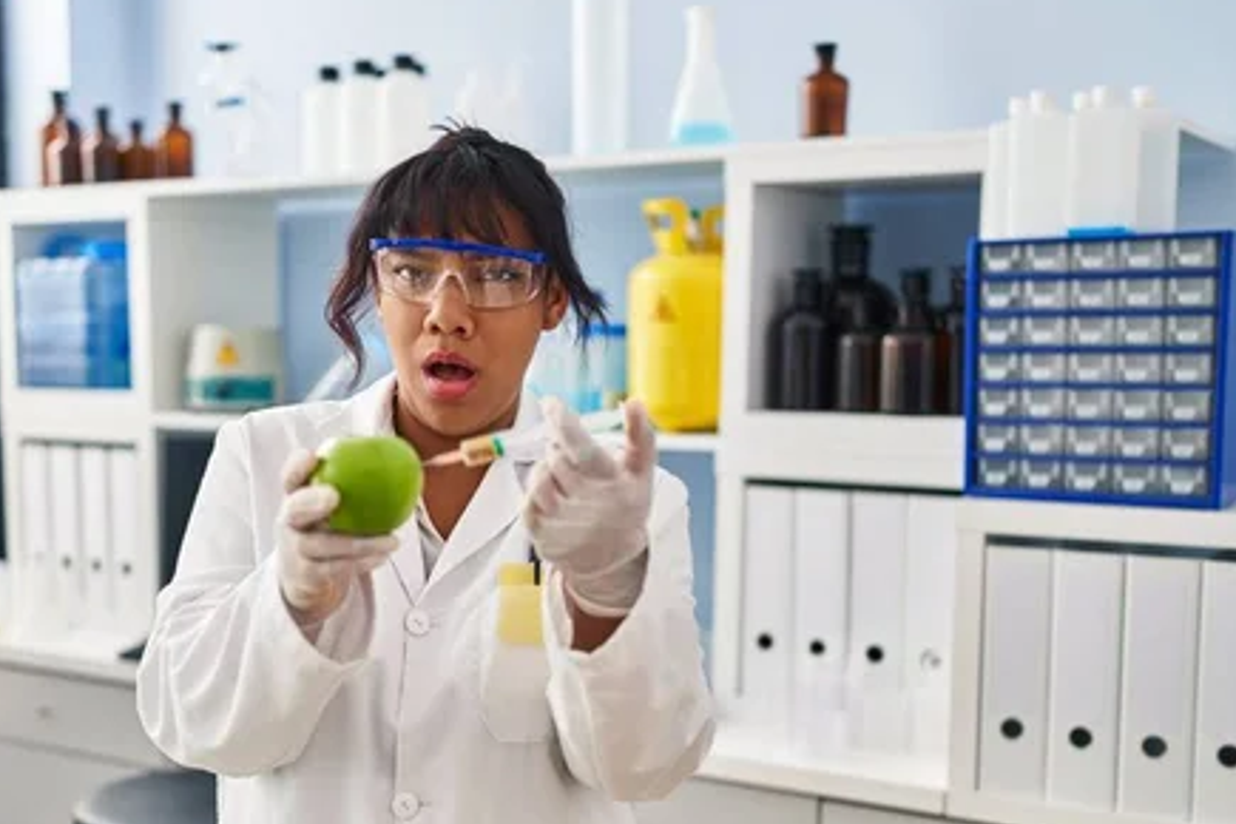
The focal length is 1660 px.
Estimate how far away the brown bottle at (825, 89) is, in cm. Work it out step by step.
Opposite edges: (827, 42), (825, 137)
Real size ~ 13.8 cm
Apparent size = sqrt((827 - 825)**2 + (137 - 42)**2) = 95 px
Depth = focal length * real size / apparent size = 1660 * 13.8 / 95 = 241.1 cm
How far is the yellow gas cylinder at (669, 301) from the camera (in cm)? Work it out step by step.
Opposite edges: (675, 197), (675, 433)
Real size ~ 35.4 cm
Apparent size = 433 - 197 = 236 px
Depth = focal length * real size / apparent size = 1660 * 35.4 / 236 = 249.0 cm
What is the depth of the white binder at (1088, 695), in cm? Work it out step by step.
Opposite edges: (1090, 550), (1081, 807)
Real size ~ 31.5 cm
Apparent size = sqrt((1090 - 1081)**2 + (807 - 550)**2) = 257 px
Depth = focal length * real size / apparent size = 1660 * 31.5 / 257 = 203.5 cm
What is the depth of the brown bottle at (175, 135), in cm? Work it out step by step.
Opposite edges: (175, 100), (175, 178)
Real size ~ 14.8 cm
Apparent size = 178 - 100 = 78 px
Depth = focal length * real size / apparent size = 1660 * 14.8 / 78 = 315.0 cm
